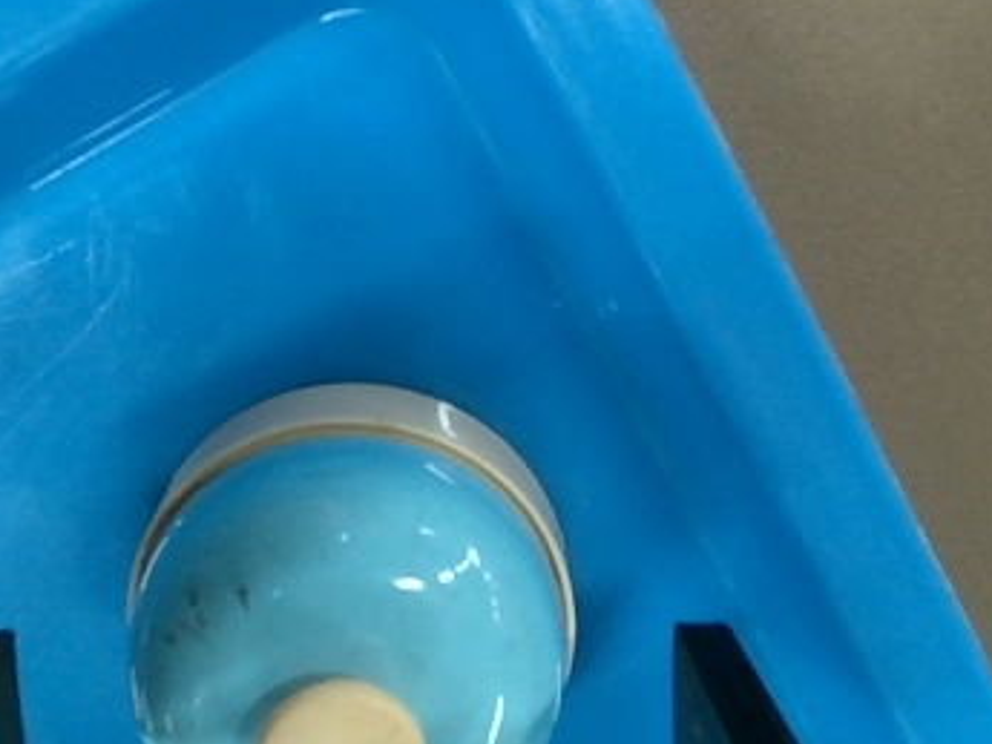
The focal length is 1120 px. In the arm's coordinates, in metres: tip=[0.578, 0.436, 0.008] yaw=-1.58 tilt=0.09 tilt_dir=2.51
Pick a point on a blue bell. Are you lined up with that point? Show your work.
Blue bell: at (352, 670)
Spot straight below the gripper: (344, 647)
Gap right in the picture ≈ 0.004 m
Gap up in the picture ≈ 0.015 m (as if seen from straight overhead; perspective puts the point's pixel below the landing spot)
Picture right, in the arm's axes = (cos(yaw), sin(yaw)) = (cos(-1.58), sin(-1.58)) = (-0.009, -1.000)
Picture up, in the arm's axes = (-sin(yaw), cos(yaw)) = (1.000, -0.009)
Move = gap right × picture right + gap up × picture up = 0.004 × (-0.009, -1.000) + 0.015 × (1.000, -0.009) = (0.015, -0.004) m
New position = tip + move = (0.578, 0.436) + (0.015, -0.004) = (0.593, 0.432) m
Distance to move = √(0.015² + (-0.004)²) = 0.016 m
Lined up (within 0.02 m)? 0.016 < 0.02, so yes
